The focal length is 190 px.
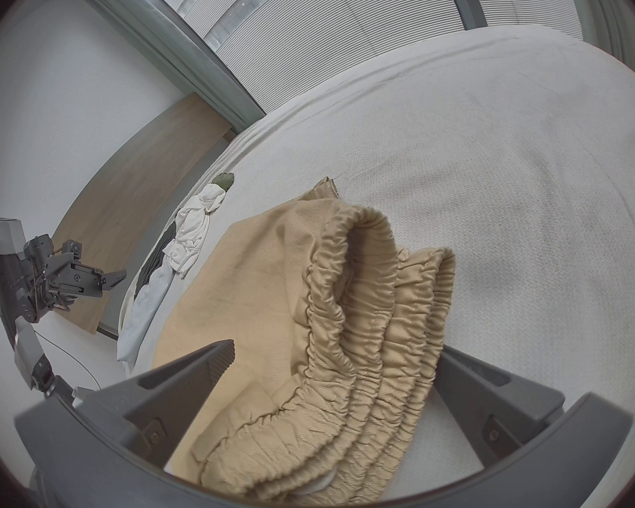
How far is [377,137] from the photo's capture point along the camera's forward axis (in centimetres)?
21.0

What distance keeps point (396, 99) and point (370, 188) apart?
0.214m

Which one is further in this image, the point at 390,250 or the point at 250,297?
the point at 250,297

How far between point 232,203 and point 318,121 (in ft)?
0.840

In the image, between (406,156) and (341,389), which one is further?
(406,156)

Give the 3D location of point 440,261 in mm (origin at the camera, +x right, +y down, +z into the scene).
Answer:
(50, 3, 71)

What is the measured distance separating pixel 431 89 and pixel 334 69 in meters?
0.990

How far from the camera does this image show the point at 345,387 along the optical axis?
0.238 ft

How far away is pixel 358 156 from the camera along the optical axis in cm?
20.8

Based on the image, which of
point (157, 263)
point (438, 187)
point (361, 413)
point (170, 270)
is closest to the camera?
point (361, 413)

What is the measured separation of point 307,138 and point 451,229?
1.090 feet

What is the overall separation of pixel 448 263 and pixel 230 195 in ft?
1.537

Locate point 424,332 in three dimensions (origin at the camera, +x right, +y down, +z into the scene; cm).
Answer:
(4.4, 3.3, 7.1)

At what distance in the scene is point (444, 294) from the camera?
0.074 meters

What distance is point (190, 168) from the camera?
0.959m

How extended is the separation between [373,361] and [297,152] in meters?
0.346

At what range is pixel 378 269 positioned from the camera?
8.0 centimetres

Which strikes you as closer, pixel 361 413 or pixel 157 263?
pixel 361 413

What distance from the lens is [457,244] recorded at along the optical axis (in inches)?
3.93

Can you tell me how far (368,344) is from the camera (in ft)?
0.249

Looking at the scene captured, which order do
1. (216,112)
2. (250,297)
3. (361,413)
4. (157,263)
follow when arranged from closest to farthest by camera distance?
(361,413)
(250,297)
(157,263)
(216,112)

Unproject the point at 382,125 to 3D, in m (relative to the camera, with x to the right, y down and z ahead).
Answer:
(0.086, -0.170, 0.219)

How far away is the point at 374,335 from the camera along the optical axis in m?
0.075
